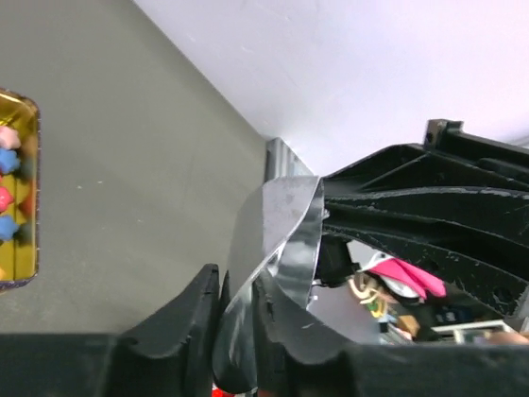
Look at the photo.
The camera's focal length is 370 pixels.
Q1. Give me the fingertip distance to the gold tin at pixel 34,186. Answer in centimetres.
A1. 25.3

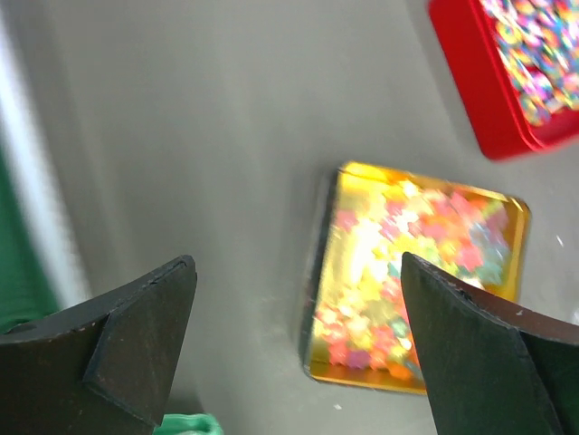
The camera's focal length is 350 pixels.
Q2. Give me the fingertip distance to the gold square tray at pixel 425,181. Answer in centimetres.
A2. 21.1

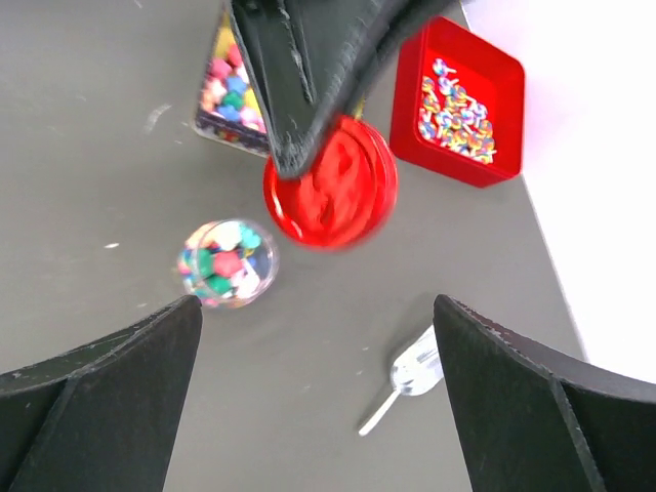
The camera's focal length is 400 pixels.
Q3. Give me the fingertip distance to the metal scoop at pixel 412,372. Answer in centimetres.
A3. 35.8

